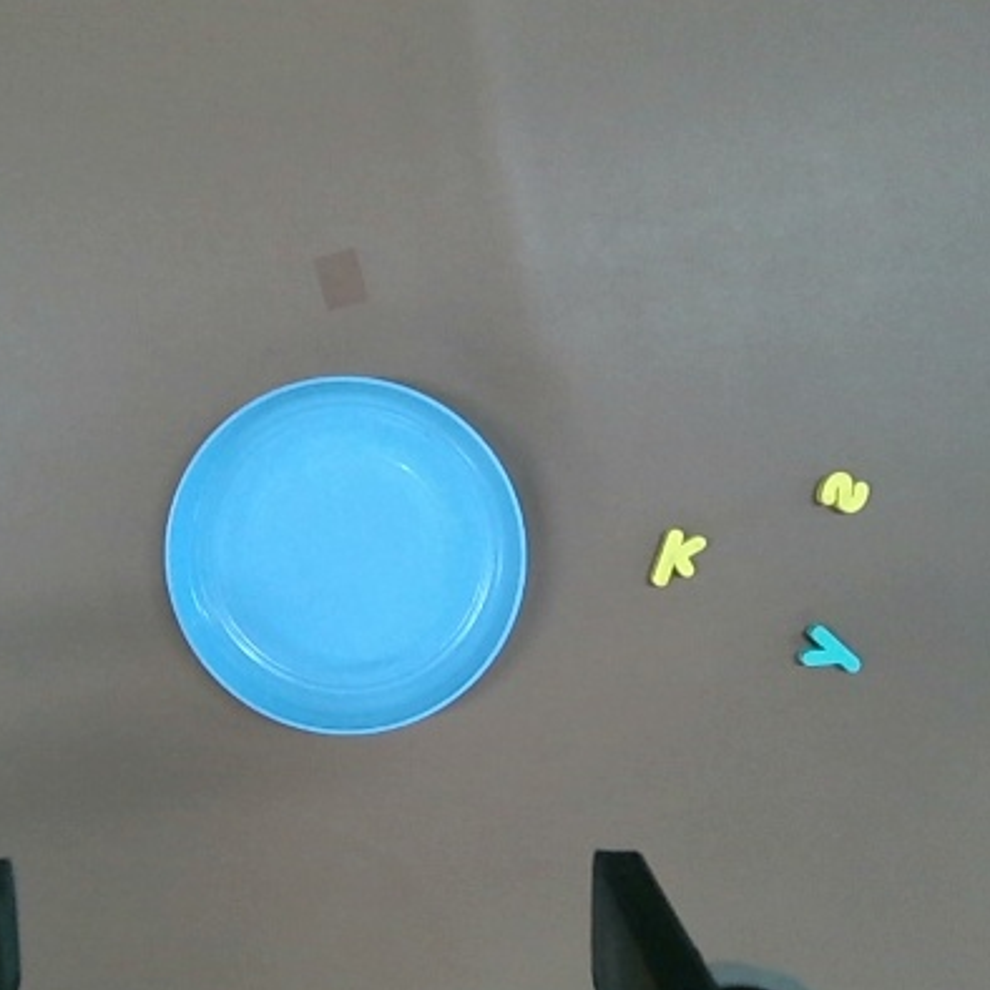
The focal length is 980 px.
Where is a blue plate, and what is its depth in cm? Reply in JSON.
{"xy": [348, 551], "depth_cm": 55.1}
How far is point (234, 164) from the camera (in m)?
0.536
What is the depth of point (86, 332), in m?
0.549
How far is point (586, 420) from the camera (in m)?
0.544
